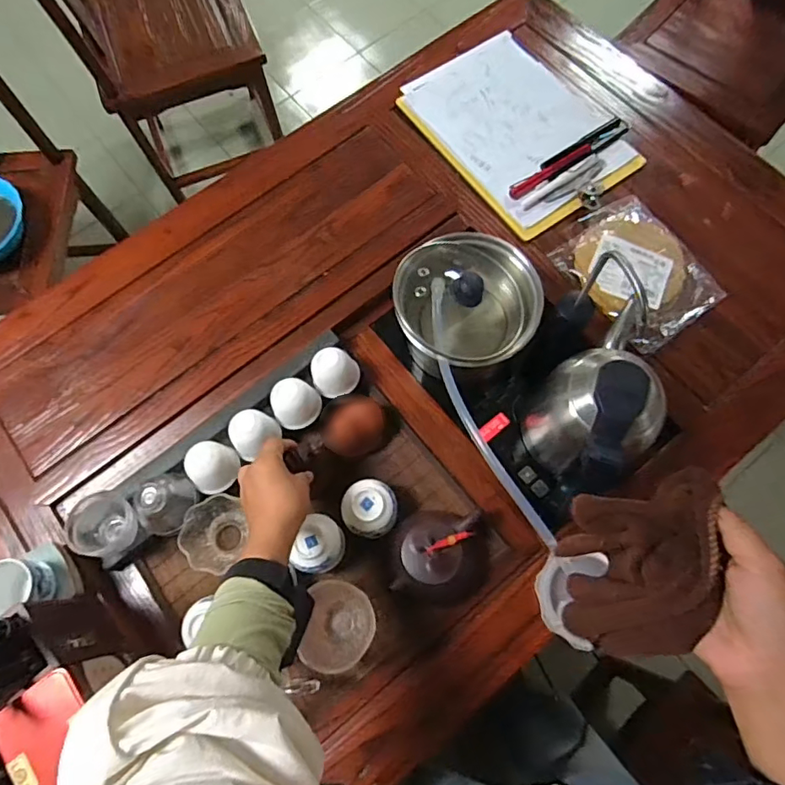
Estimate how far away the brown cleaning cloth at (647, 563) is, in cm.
39.6
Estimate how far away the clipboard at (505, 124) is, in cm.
82.0
